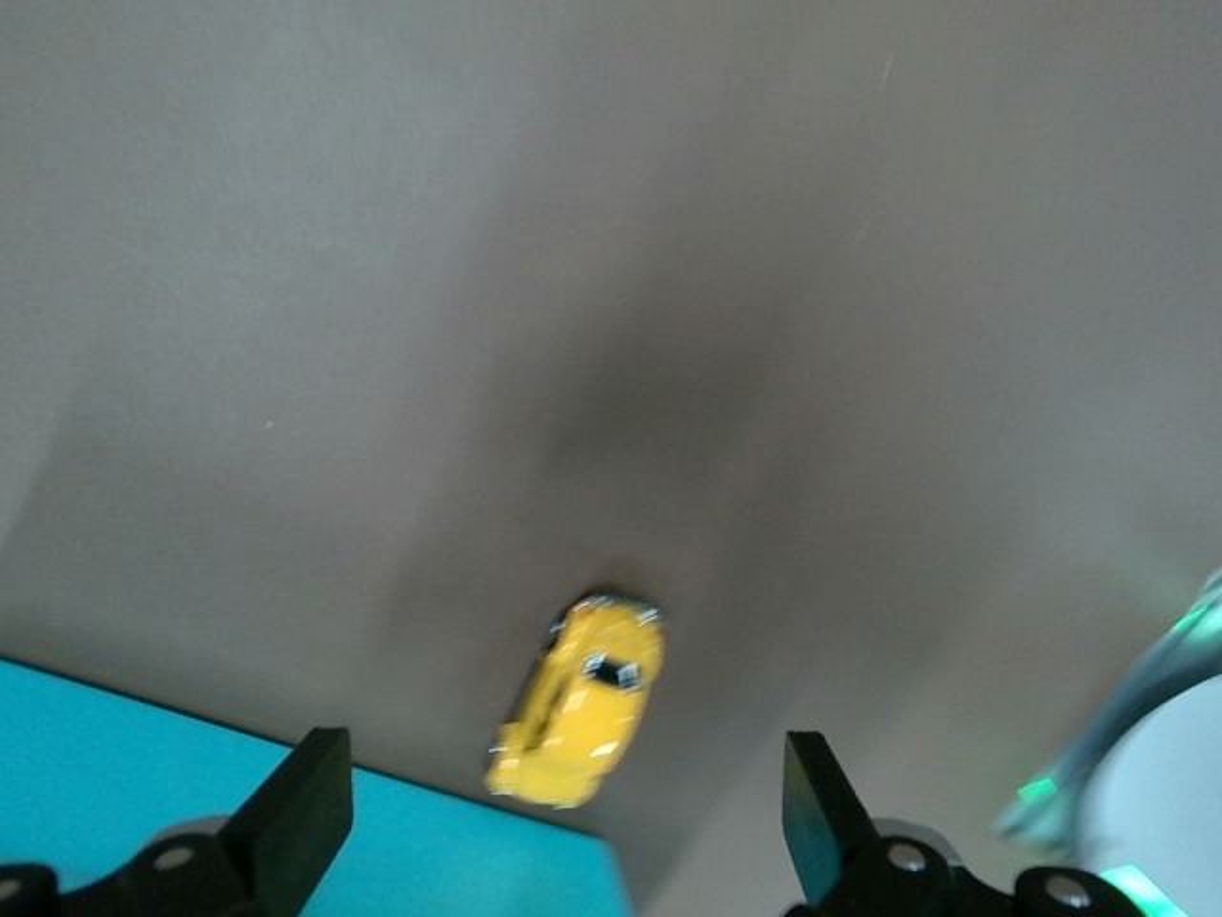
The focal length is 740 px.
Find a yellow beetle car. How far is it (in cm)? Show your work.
Pixel: (566, 736)
Edges: (532, 801), (633, 598)
Size in the image = √((633 - 532)² + (801 - 598)²) = 227 px
Physical size ≈ 9.7 cm
Distance from the camera = focal length · physical size / size in the image = 740 · 9.7 / 227 = 31.6 cm
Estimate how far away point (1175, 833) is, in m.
0.377
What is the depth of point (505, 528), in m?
0.310
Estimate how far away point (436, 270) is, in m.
0.271
